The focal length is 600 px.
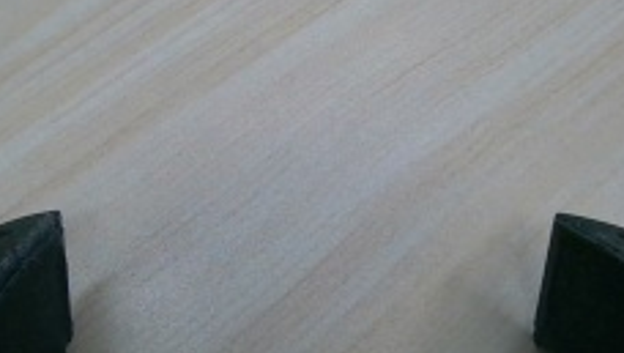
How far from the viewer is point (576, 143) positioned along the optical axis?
134mm

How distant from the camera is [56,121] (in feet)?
0.409

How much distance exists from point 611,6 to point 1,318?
15.1 centimetres

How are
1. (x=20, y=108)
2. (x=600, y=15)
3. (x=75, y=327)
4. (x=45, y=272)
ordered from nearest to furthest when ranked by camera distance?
(x=45, y=272) < (x=75, y=327) < (x=20, y=108) < (x=600, y=15)

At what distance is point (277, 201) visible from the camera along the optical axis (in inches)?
4.74

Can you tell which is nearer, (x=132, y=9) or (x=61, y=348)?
(x=61, y=348)

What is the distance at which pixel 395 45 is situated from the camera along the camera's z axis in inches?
5.62

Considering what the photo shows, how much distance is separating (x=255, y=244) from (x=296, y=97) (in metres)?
0.036

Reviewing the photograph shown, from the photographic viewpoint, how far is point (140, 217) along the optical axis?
0.116 m

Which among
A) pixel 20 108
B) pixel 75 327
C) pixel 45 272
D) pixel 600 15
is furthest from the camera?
pixel 600 15

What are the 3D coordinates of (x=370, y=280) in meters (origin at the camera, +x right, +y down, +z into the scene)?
(0.011, 0.020, 0.114)

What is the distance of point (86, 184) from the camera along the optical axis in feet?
0.388

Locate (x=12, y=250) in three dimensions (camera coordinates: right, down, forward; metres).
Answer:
(-0.039, 0.010, 0.074)

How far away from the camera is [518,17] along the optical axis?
150 mm

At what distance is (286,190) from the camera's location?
0.399 feet

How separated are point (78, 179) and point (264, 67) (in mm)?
48

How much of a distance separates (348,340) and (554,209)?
2.01 inches

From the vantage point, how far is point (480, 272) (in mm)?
117

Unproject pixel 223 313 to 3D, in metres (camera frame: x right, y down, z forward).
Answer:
(-0.017, 0.025, 0.108)

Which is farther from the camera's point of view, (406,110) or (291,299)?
(406,110)

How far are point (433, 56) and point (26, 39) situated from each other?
0.095 m

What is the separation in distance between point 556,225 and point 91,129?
9.1 centimetres
